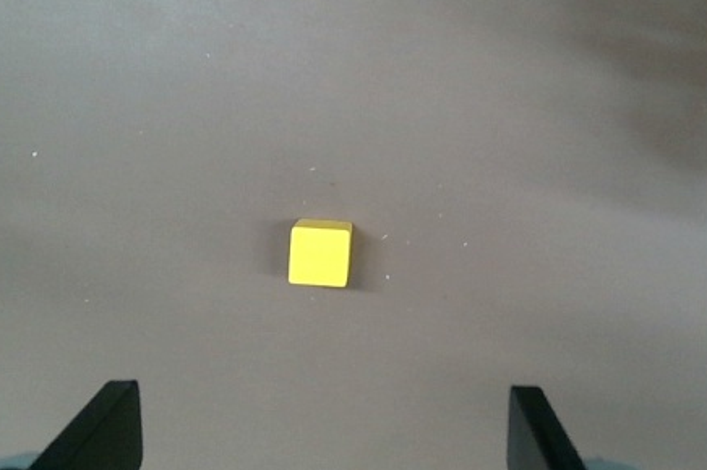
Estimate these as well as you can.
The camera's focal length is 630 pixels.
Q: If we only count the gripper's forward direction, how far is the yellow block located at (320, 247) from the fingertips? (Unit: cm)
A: ~36.4 centimeters
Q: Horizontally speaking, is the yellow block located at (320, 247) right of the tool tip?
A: no
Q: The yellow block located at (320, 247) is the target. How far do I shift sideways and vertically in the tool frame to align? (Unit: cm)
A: left by 3.0 centimeters, then down by 4.5 centimeters
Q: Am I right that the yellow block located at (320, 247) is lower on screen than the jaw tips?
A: no
